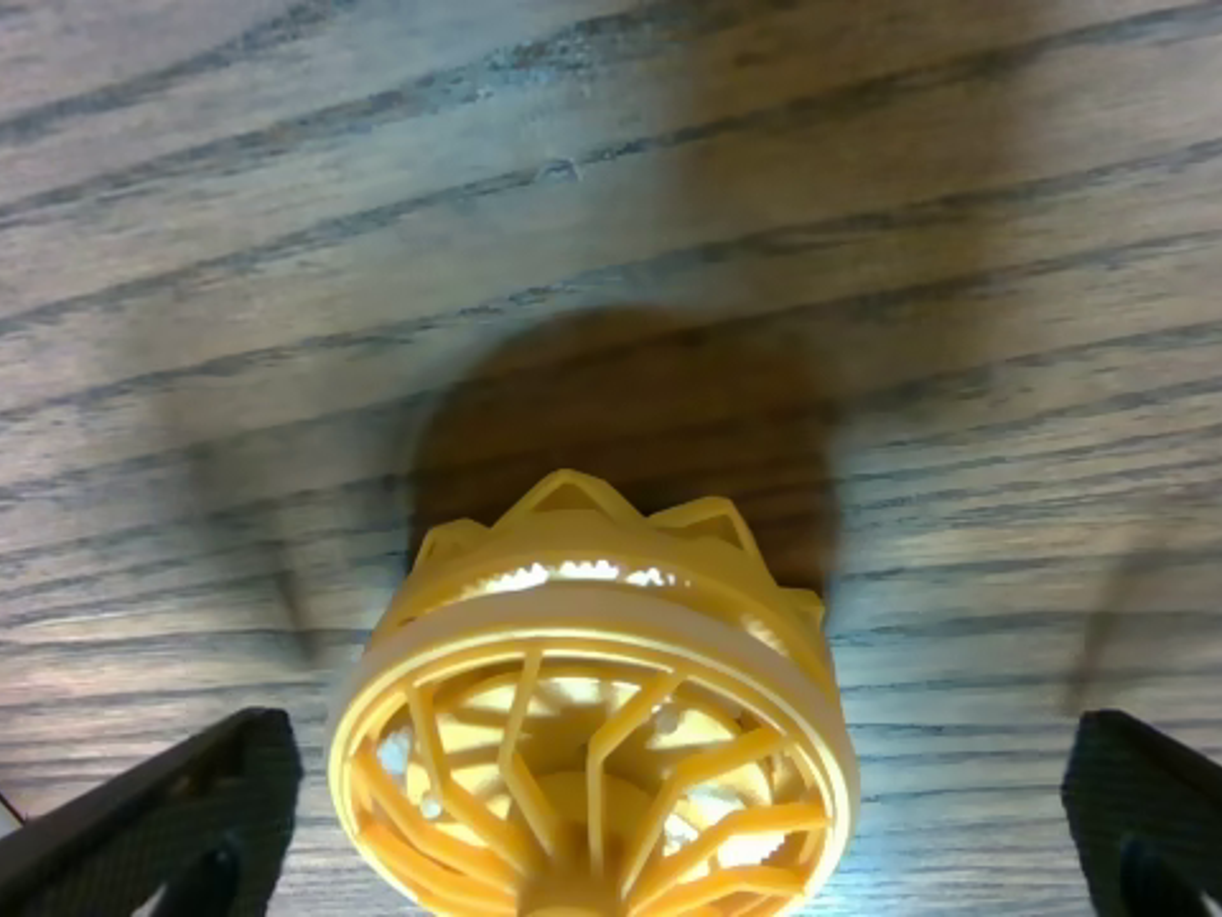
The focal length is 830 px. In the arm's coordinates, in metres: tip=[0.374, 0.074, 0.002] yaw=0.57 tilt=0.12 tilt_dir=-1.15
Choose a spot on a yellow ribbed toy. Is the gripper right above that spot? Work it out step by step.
Yellow ribbed toy: at (596, 701)
Going straight down, the gripper lands at: (670, 694)
Gap right in the picture ≈ -0.006 m
Gap up in the picture ≈ 0.024 m
Picture right, in the arm's axes = (cos(yaw), sin(yaw)) = (cos(0.57), sin(0.57)) = (0.842, 0.540)
Picture up, in the arm's axes = (-sin(yaw), cos(yaw)) = (-0.540, 0.842)
Move = gap right * picture right + gap up * picture up = -0.006 * (0.842, 0.540) + 0.024 * (-0.540, 0.842) = (-0.018, 0.017) m
New position = tip + move = (0.374, 0.074) + (-0.018, 0.017) = (0.356, 0.091) m
Length of the move = sqrt((-0.018)^2 + 0.017^2) = 0.025 m
Lined up (within 0.02 m)? 0.025 >= 0.02, so no
